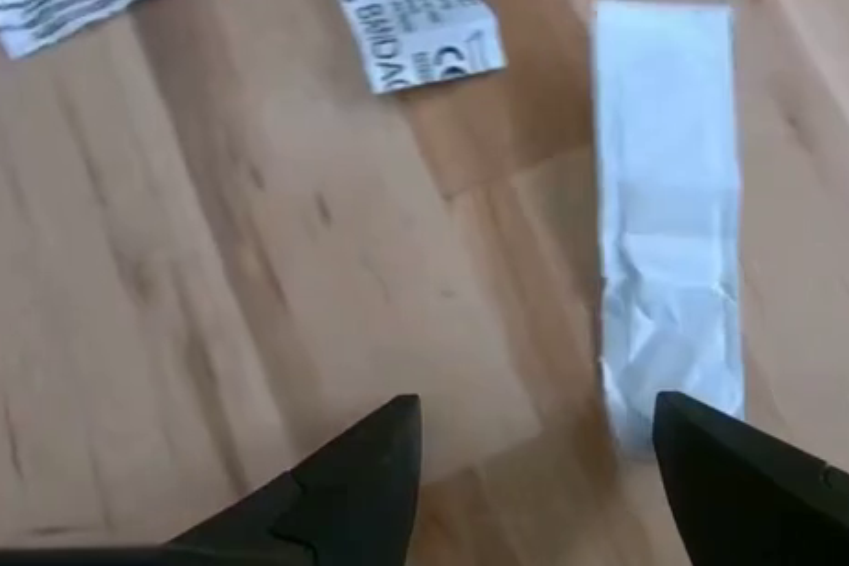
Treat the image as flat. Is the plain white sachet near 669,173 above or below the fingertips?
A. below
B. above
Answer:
B.
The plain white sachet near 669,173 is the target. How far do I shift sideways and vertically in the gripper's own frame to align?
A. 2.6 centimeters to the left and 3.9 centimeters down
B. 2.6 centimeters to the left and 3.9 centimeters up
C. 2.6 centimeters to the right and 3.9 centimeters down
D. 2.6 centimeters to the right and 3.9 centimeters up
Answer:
D.
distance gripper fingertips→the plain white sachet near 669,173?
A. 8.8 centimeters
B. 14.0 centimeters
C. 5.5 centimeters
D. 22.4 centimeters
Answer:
C.
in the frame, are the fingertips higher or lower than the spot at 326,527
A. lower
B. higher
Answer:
B.
